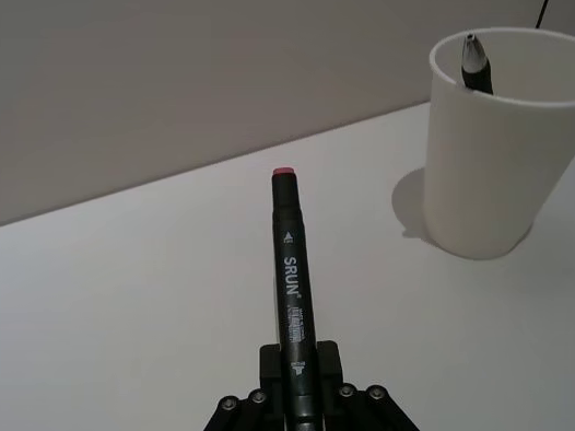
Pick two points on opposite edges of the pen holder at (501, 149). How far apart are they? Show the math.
Actual size ≈ 11.4 cm
Opposite edges: (521, 237), (530, 29)
Size in the image = √((530 - 521)² + (237 - 29)²) = 208 px
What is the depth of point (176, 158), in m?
0.33
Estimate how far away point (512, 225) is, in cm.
23.7
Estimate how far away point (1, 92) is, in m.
0.26
